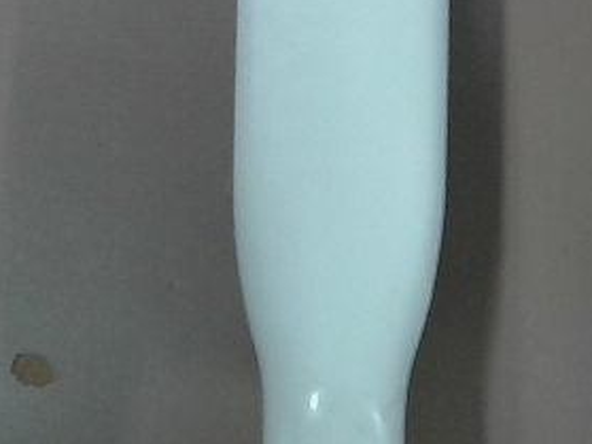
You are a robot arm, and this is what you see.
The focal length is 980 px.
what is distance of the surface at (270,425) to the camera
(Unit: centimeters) The camera sees the surface at (270,425) at a depth of 16.9cm.
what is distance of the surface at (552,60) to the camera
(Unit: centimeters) The camera sees the surface at (552,60) at a depth of 24.1cm.
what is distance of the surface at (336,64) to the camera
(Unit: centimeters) The camera sees the surface at (336,64) at a depth of 18.1cm.
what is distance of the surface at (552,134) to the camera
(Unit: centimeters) The camera sees the surface at (552,134) at a depth of 23.5cm.
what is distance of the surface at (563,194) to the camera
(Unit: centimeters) The camera sees the surface at (563,194) at a depth of 23.1cm.
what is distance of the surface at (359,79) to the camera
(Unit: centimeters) The camera sees the surface at (359,79) at a depth of 18.0cm.
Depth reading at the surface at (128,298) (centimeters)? The surface at (128,298) sits 22.5cm from the camera.
